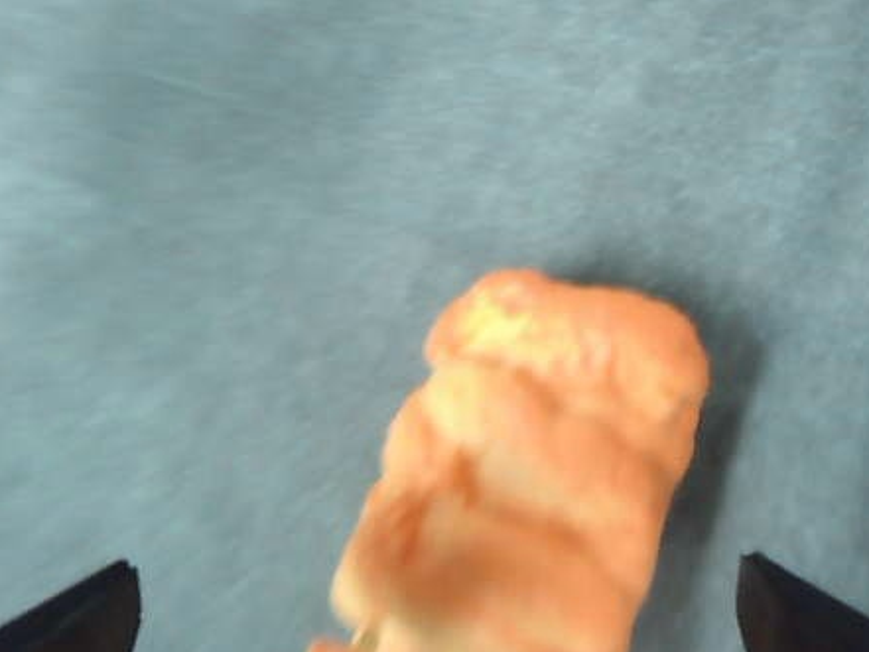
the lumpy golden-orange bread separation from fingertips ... 1.4 inches
